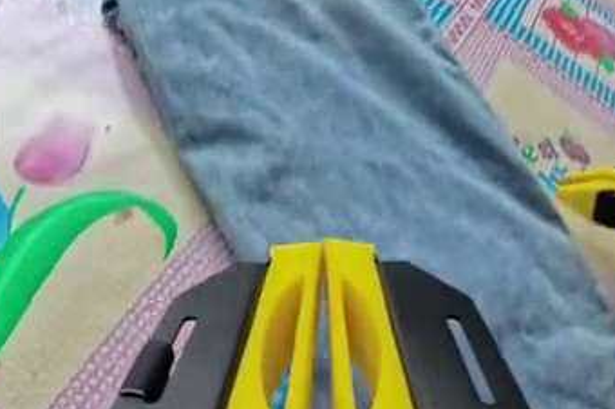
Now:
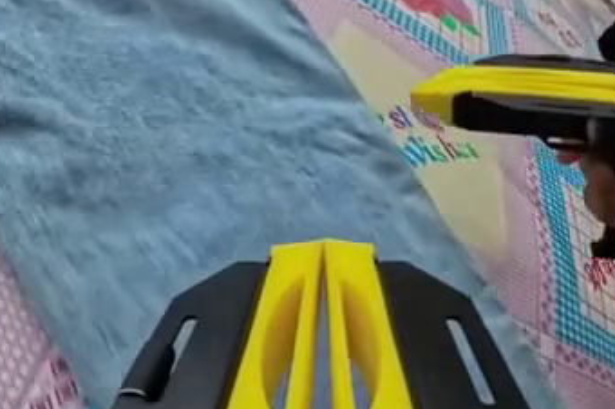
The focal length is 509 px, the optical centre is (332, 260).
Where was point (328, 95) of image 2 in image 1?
[483, 126]
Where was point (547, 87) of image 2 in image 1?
moved
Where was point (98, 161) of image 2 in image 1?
[292, 163]
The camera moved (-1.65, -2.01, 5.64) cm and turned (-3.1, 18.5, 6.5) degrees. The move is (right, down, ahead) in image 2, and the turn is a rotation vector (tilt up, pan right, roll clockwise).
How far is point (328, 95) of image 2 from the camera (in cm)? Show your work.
Same point in image 1: (483, 126)
Lens distortion: too large to triangulate
Depth by eye: about 29.5 cm
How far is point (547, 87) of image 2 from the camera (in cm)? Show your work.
Same point in image 1: it moved, so can't triangulate
Depth by eye: about 21.4 cm
